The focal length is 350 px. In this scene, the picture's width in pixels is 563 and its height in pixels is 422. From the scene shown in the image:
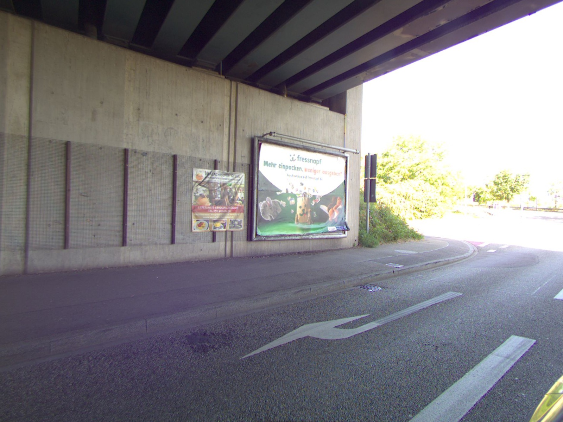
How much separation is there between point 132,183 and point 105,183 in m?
0.51

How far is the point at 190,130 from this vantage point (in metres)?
8.36

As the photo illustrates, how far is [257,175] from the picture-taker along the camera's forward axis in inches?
370

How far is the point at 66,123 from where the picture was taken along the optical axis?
6773mm

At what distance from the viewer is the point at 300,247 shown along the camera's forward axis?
1067 cm

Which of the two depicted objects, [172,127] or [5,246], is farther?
[172,127]

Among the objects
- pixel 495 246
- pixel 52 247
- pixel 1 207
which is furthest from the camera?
pixel 495 246

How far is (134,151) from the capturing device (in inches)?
298

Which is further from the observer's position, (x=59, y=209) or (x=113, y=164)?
(x=113, y=164)

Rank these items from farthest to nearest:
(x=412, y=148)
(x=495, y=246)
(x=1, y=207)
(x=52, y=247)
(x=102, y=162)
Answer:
1. (x=412, y=148)
2. (x=495, y=246)
3. (x=102, y=162)
4. (x=52, y=247)
5. (x=1, y=207)

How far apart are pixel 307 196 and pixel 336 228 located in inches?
60.3

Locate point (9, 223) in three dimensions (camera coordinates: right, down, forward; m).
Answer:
(-4.84, 0.21, 6.31)

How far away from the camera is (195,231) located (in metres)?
8.51

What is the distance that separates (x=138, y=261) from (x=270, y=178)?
4.01 meters

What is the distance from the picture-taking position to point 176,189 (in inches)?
321

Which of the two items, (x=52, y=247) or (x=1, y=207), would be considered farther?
(x=52, y=247)

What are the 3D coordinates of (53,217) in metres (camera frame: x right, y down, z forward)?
(-4.29, 0.11, 6.67)

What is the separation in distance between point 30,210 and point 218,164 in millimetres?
3967

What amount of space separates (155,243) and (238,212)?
2.25m

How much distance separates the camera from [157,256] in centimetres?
792

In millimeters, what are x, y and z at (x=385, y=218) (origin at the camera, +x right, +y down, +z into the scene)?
(4999, 372, 16713)

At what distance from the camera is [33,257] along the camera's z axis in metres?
6.49

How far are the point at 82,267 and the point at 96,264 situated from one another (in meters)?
0.25
